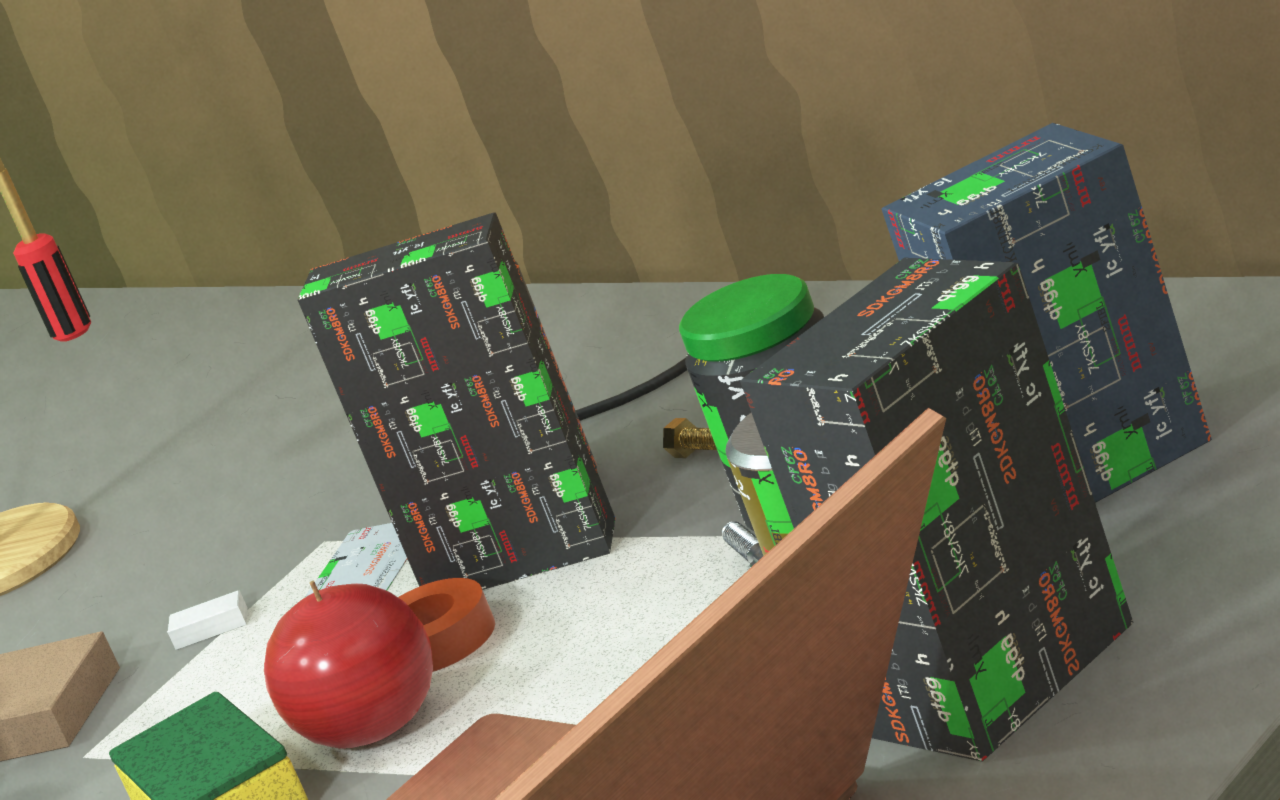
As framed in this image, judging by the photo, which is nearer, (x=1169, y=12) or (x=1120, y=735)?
(x=1120, y=735)

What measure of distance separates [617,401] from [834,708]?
21.88 inches

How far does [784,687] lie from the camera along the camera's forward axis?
109.8cm

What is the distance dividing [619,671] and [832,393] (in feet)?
0.935

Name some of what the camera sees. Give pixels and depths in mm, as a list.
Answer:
- box (1075, 289): 1362 mm

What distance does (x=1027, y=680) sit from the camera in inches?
48.77

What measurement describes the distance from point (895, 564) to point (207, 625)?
0.575 metres

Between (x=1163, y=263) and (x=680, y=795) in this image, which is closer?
(x=680, y=795)

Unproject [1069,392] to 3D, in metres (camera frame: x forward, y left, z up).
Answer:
(1.374, -0.198, 0.003)

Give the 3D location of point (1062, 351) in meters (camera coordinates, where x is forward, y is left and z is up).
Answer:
(1.367, -0.194, 0.022)

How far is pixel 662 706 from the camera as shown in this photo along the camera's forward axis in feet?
3.296

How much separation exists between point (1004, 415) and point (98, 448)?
0.878 meters

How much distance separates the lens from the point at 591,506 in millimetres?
1515

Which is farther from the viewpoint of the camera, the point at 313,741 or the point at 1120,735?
the point at 313,741

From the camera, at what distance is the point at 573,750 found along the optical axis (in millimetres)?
962

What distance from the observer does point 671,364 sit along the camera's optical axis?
68.10 inches

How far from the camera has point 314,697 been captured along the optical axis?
1.388 metres

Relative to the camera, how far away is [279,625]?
1414 mm
